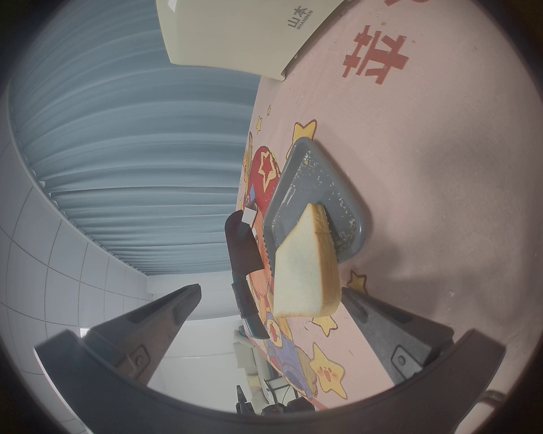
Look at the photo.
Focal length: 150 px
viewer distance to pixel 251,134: 36.3 cm
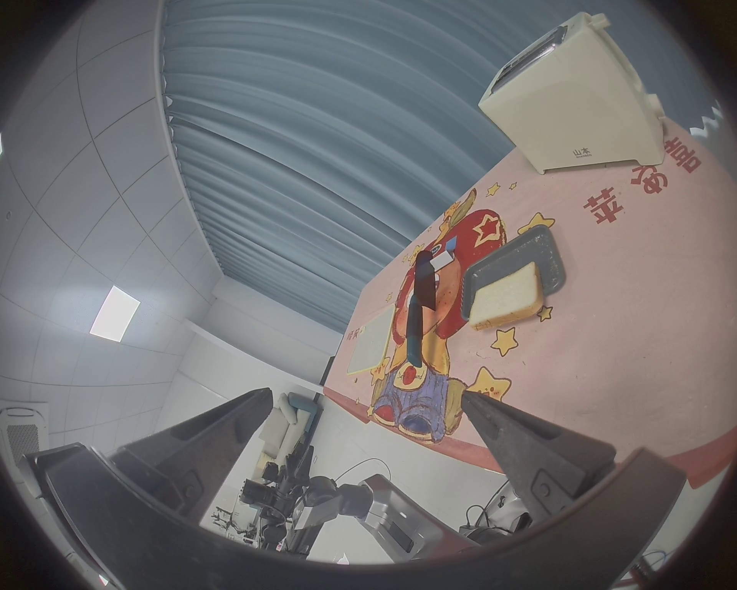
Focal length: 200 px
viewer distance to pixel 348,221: 139.2 cm
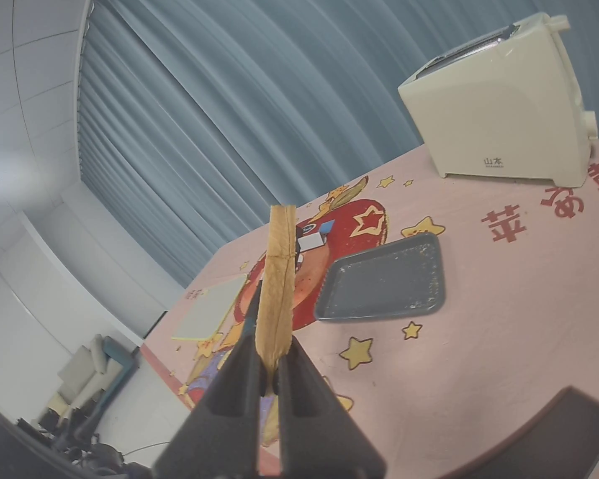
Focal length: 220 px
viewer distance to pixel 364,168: 103.4 cm
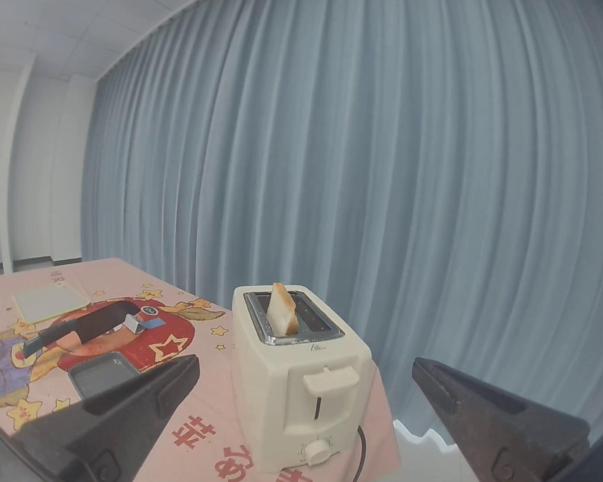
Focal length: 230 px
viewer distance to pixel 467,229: 76.1 cm
